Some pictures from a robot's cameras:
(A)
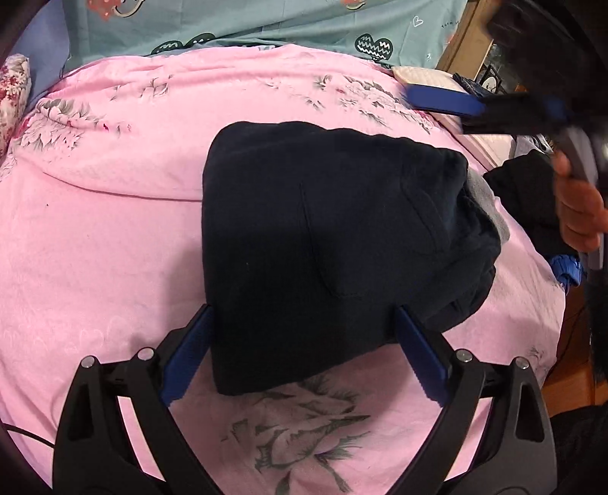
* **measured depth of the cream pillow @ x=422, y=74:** 0.477m.
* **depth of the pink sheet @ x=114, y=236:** 0.128m.
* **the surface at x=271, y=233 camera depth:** 0.116m.
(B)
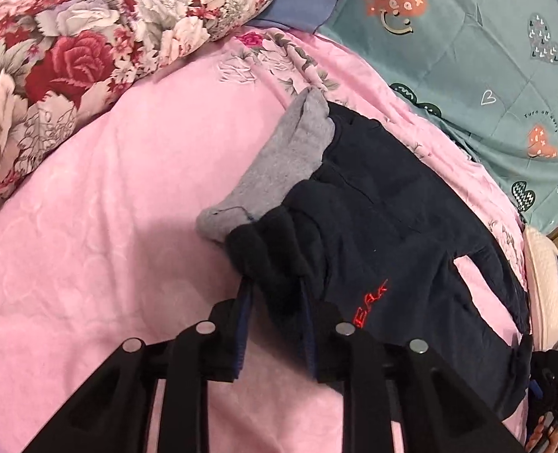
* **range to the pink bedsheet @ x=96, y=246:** 0.116m.
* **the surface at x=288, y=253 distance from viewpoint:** 0.131m.
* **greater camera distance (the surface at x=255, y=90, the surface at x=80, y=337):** The surface at x=255, y=90.
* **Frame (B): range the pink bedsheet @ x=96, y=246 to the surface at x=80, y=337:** 0.055m.
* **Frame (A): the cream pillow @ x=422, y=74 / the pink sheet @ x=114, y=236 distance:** 0.758m.
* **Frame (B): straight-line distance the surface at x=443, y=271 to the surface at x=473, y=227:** 0.141m.
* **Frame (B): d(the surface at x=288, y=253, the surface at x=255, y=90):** 0.210m.
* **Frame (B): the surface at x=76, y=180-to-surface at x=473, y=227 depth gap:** 0.148m.
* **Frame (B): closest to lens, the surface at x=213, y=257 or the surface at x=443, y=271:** The surface at x=213, y=257.
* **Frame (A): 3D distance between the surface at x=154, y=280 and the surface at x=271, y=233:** 0.082m.
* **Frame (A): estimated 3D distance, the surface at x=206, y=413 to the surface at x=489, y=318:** 0.237m.
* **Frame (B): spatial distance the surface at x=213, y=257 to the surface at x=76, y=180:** 0.115m.
